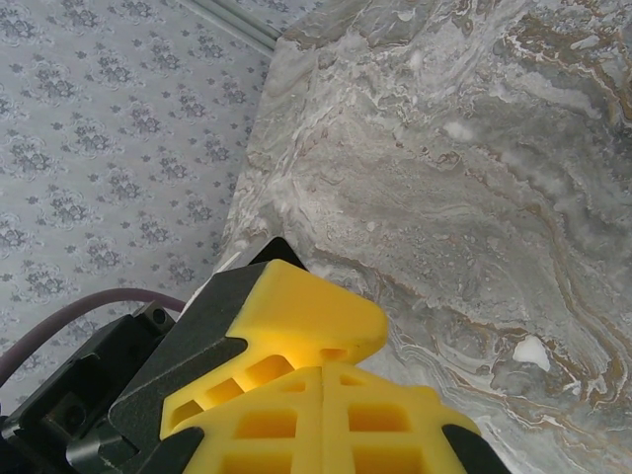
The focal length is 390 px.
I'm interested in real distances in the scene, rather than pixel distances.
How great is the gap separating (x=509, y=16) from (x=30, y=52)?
2.046 ft

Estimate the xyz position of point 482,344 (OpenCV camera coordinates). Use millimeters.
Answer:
(110, 71, 255)

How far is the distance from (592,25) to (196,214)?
0.609 meters

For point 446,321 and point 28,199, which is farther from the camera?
point 28,199

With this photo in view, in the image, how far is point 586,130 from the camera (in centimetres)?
23.7

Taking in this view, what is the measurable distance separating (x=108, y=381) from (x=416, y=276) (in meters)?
0.243

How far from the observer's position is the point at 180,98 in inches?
26.42

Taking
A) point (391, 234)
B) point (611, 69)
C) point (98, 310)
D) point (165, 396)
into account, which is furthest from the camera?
point (98, 310)

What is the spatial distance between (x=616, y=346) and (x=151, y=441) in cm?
22.2

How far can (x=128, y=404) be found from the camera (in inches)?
3.64

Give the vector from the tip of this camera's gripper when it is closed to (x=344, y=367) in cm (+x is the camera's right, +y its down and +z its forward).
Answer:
(0.5, -0.6, -0.7)

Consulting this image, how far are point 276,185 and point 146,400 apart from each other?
0.474 metres

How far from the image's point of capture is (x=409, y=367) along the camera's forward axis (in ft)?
0.970

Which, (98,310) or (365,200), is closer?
(365,200)

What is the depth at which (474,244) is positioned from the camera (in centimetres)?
27.9

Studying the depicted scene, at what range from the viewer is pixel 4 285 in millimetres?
550

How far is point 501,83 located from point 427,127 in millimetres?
70

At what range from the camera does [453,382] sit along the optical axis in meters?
0.264

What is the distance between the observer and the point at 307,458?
0.183 feet

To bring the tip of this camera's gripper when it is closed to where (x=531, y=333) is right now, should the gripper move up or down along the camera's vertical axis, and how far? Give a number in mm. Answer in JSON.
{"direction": "down", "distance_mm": 23}

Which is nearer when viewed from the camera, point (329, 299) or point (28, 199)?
point (329, 299)

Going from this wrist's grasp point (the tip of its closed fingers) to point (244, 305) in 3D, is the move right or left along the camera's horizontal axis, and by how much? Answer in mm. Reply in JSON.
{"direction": "left", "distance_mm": 20}

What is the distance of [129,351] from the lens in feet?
0.430

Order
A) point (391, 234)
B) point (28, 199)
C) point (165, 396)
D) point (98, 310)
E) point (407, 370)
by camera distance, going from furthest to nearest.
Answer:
point (98, 310), point (28, 199), point (391, 234), point (407, 370), point (165, 396)

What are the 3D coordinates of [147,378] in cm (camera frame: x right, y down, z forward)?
(-4.1, 3.4, 9.3)

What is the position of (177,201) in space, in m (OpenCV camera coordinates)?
(-0.247, -0.063, 0.680)

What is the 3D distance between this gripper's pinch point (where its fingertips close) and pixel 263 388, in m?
0.020
